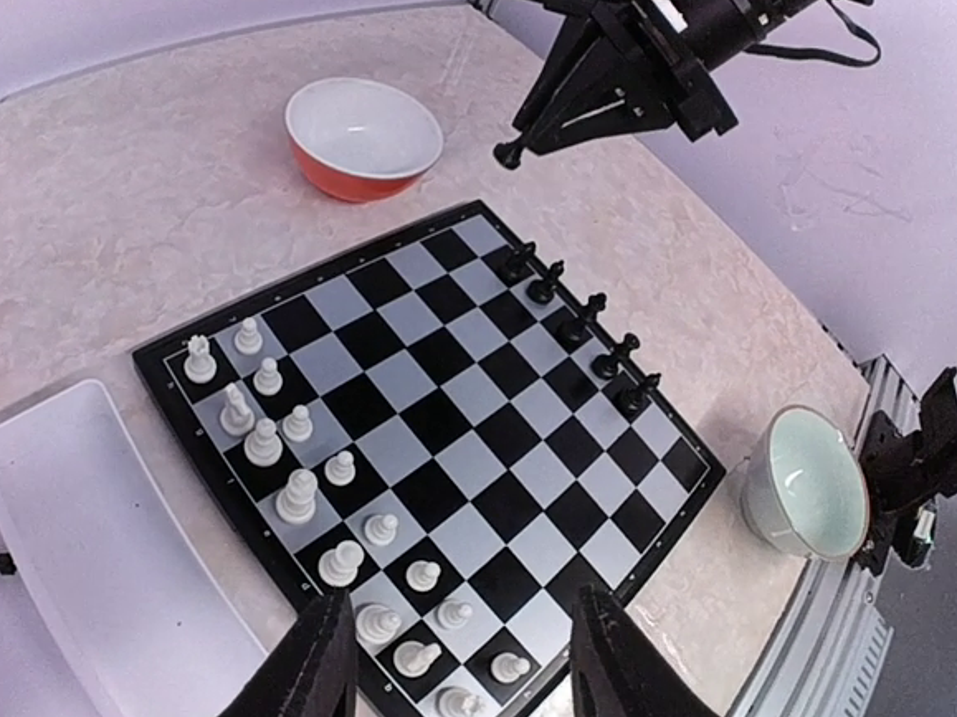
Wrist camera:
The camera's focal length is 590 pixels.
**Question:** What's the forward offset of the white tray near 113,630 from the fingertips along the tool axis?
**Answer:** 7.3 cm

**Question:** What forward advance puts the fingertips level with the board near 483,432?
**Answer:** 21.4 cm

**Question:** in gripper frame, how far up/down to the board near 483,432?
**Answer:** Down by 11.4 cm

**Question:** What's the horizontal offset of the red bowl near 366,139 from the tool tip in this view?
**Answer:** Left by 6.9 cm

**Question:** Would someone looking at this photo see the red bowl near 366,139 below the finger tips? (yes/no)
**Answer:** No

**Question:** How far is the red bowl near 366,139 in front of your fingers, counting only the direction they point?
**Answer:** 40.4 cm

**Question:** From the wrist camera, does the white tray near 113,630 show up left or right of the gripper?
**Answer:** Left

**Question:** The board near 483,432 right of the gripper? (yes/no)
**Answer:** Yes

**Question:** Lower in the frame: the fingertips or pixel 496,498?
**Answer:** The fingertips

